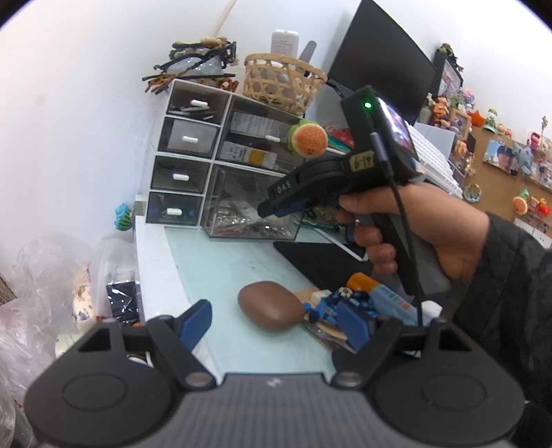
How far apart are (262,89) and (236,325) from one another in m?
0.28

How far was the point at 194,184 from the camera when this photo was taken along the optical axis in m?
0.32

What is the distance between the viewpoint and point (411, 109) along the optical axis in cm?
57.4

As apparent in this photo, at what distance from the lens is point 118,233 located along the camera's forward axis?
0.41m

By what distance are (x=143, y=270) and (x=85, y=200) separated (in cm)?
28.9

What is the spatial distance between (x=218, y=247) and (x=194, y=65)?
248 millimetres

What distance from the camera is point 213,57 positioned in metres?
0.27

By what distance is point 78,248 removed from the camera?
1.269 feet

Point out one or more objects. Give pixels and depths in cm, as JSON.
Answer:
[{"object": "brown oval case", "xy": [271, 310], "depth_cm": 18.9}]

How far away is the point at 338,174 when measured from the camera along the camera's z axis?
19.6 cm

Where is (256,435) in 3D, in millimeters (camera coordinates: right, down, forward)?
(-3, 38, 40)

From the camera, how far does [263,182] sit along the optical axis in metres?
0.37

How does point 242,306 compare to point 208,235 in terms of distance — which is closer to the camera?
point 242,306

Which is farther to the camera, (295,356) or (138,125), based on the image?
(138,125)

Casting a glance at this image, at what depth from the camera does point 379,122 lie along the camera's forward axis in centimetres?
17.2

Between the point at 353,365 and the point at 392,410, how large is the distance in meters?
0.02

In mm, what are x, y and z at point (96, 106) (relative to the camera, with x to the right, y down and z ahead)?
(-302, -231, 307)

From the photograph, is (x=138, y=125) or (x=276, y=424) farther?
(x=138, y=125)
